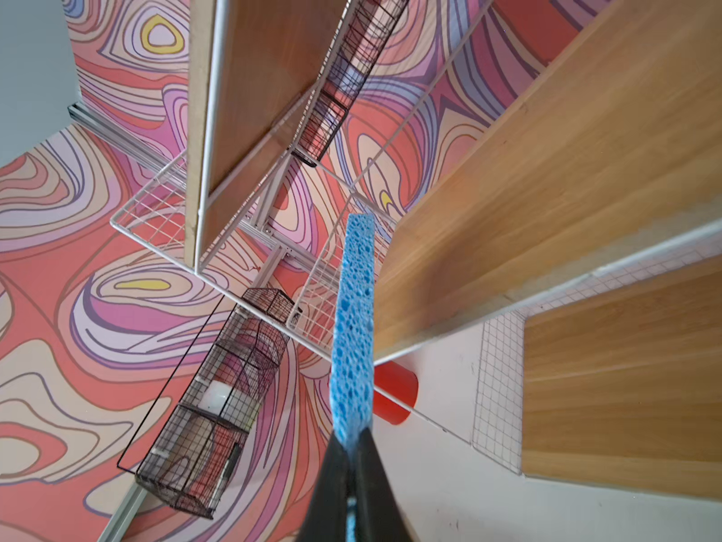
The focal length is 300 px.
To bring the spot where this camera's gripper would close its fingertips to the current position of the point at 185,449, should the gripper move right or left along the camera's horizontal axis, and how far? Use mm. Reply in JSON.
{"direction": "left", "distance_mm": 325}

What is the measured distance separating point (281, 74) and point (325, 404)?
2.282 ft

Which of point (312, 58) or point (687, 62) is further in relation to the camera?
point (312, 58)

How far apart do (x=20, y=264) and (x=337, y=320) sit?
788mm

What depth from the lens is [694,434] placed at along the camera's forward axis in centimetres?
24.7

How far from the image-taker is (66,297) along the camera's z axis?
1.871 feet

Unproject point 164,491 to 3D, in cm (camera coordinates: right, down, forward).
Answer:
(-34.7, 36.5, 51.9)

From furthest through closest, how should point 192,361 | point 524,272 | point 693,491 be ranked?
1. point 192,361
2. point 693,491
3. point 524,272

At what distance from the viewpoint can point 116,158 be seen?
2.366 ft

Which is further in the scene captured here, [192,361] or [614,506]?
[192,361]

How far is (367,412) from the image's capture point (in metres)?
0.092

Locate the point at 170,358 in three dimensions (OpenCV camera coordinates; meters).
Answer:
(-0.402, 0.173, 0.619)

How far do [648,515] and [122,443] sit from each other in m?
0.730

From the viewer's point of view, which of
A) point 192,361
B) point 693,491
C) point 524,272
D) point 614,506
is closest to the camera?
point 524,272

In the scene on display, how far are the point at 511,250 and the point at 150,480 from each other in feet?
2.156

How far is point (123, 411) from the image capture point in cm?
55.0

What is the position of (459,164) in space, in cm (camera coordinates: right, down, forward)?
(9.4, -9.7, 29.9)

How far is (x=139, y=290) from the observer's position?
2.091 ft

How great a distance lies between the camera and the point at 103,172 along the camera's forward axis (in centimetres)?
69.3

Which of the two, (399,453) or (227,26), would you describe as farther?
(399,453)

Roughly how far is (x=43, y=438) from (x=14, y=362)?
0.137 m

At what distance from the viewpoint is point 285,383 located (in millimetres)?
717

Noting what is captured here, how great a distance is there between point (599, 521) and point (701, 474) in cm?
8.8

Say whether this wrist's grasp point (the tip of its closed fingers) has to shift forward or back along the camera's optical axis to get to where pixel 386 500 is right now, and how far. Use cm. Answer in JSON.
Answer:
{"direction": "back", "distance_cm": 2.9}

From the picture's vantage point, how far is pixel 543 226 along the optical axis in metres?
0.149

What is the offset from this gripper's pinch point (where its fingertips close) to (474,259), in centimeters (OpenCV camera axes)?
(7.4, -5.7, 9.4)

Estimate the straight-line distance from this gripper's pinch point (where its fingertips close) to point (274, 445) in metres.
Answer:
0.666
